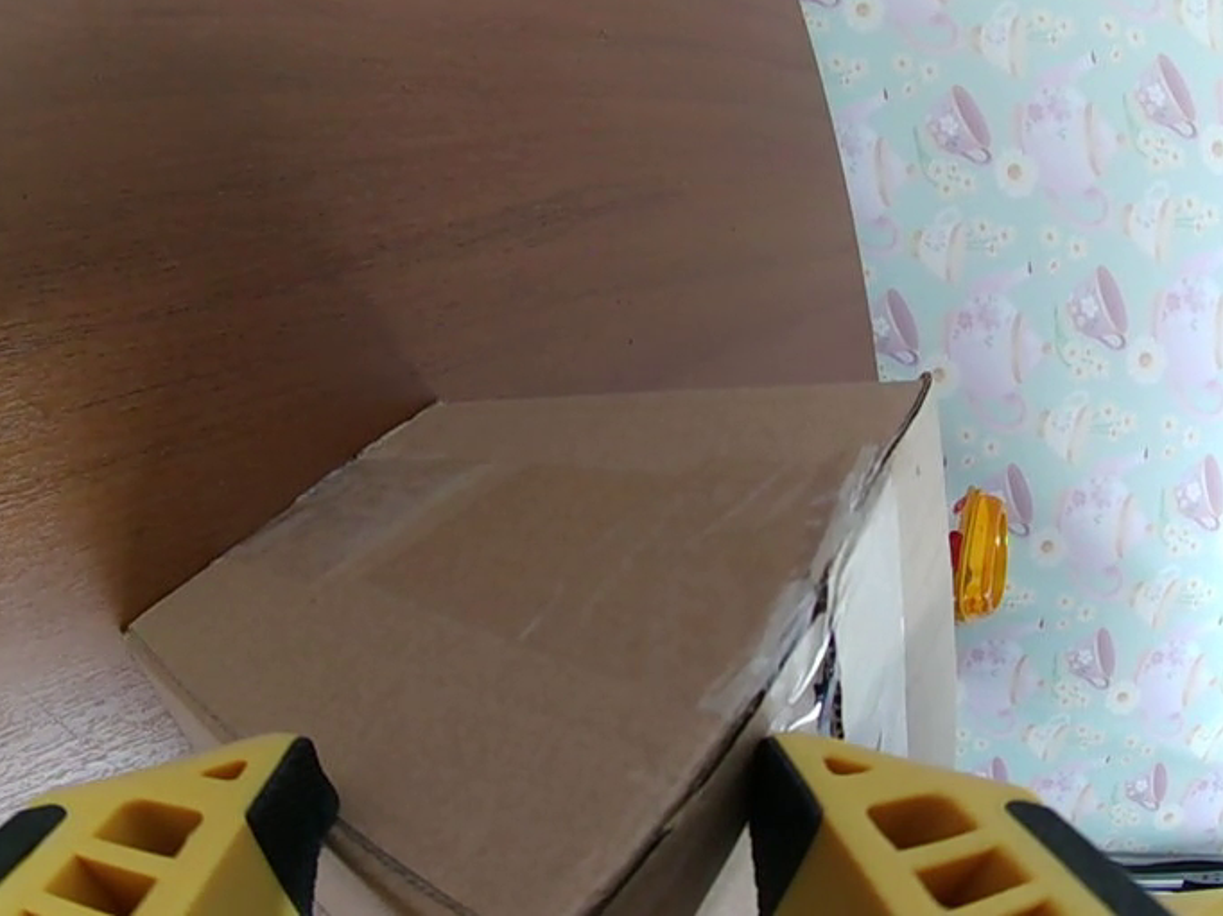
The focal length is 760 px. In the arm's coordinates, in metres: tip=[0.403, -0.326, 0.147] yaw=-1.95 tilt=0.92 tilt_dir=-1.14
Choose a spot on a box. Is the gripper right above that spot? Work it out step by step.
Box: at (535, 622)
Spot straight below the gripper: (558, 760)
Error right in the picture ≈ 0.014 m (as if seen from straight overhead; perspective puts the point's pixel left of the landing spot)
Error up in the picture ≈ 0.015 m
Picture right, in the arm's axes = (cos(yaw), sin(yaw)) = (cos(-1.95), sin(-1.95)) = (-0.370, -0.929)
Picture up, in the arm's axes = (-sin(yaw), cos(yaw)) = (0.929, -0.370)
Move = error right × picture right + error up × picture up = 0.014 × (-0.370, -0.929) + 0.015 × (0.929, -0.370) = (0.009, -0.019) m
Target = tip + move = (0.403, -0.326) + (0.009, -0.019) = (0.412, -0.345) m
Distance to move = √(0.009² + (-0.019)²) = 0.021 m
Lined up (within 0.02 m)? 0.021 ≥ 0.02, so no
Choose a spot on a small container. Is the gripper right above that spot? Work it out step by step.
Small container: at (978, 544)
Spot straight below the gripper: (558, 760)
Error right in the picture ≈ 0.438 m
Error up in the picture ≈ -0.004 m
Picture right, in the arm's axes = (cos(yaw), sin(yaw)) = (cos(-1.95), sin(-1.95)) = (-0.370, -0.929)
Picture up, in the arm's axes = (-sin(yaw), cos(yaw)) = (0.929, -0.370)
Move = error right × picture right + error up × picture up = 0.438 × (-0.370, -0.929) + (-0.004) × (0.929, -0.370) = (-0.166, -0.405) m
Target = tip + move = (0.403, -0.326) + (-0.166, -0.405) = (0.237, -0.731) m
Distance to move = √((-0.166)² + (-0.405)²) = 0.438 m
Lined up (within 0.02 m)? 0.438 ≥ 0.02, so no
